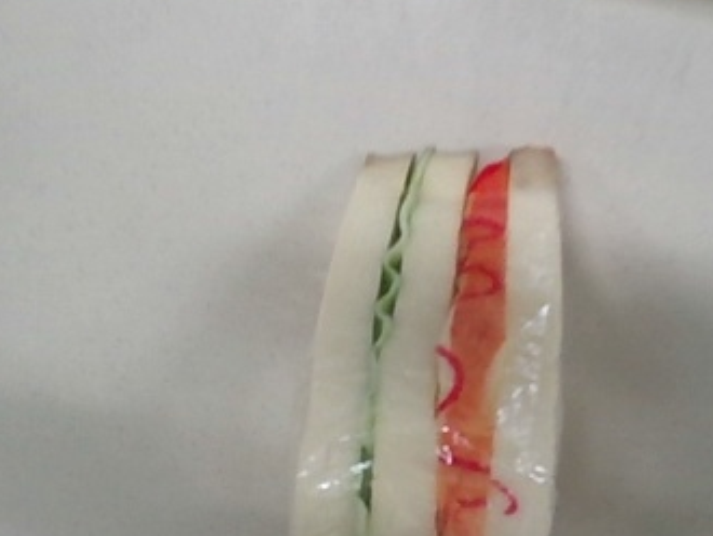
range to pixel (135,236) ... 224 millimetres
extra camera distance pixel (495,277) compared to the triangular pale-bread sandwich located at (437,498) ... 24 millimetres
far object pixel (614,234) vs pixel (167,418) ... pixel (167,418)
